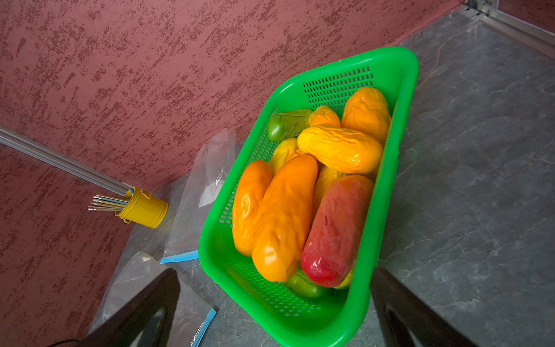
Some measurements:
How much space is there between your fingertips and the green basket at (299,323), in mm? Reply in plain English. The green basket at (299,323) sits 132 millimeters from the gripper's fingertips.
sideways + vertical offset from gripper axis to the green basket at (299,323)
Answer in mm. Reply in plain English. Aligning the claw with the green basket at (299,323) in the gripper's own frame takes 24 millimeters to the right and 122 millimeters down.
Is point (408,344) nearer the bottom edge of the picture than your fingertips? Yes.
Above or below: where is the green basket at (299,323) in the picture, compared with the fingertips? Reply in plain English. In the picture, the green basket at (299,323) is below the fingertips.
